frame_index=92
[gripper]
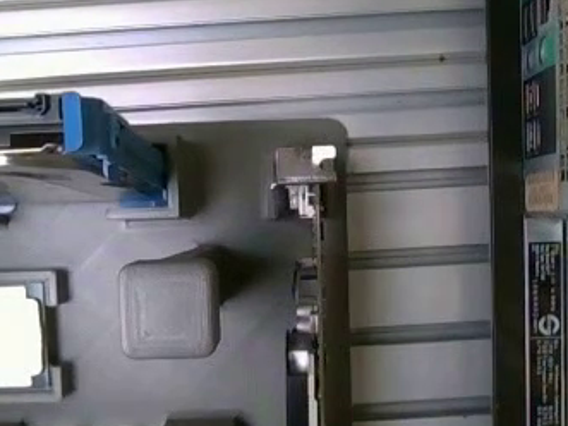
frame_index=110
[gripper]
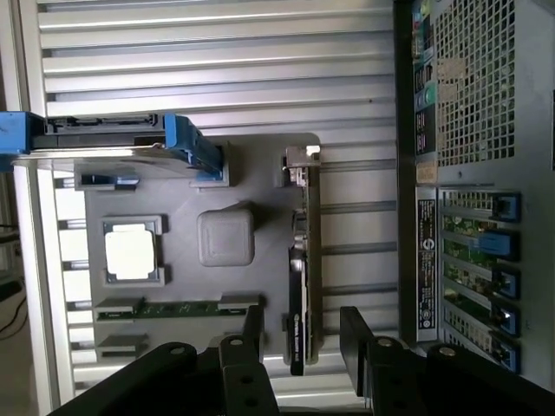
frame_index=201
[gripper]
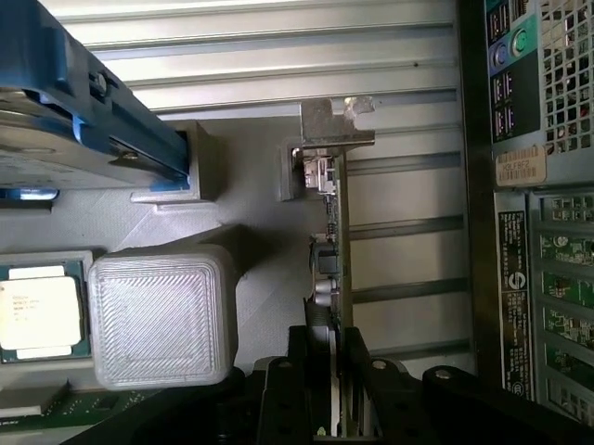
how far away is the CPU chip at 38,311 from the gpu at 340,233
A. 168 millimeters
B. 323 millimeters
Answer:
A.
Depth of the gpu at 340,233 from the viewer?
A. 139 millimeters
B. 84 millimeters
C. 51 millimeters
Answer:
A.
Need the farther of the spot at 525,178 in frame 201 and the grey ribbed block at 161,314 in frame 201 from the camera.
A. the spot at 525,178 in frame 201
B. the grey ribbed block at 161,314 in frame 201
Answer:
A.
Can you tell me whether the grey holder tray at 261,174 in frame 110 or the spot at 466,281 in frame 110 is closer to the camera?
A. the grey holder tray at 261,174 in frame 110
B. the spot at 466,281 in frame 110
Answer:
B.
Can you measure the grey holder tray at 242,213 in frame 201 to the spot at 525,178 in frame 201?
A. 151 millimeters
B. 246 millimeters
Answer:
A.
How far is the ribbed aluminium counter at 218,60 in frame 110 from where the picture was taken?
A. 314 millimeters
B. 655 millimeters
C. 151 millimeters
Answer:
A.
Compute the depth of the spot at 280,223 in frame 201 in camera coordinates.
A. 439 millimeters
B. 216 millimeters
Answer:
B.
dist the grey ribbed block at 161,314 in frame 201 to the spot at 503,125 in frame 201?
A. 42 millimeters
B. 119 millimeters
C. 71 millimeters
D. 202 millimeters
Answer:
D.
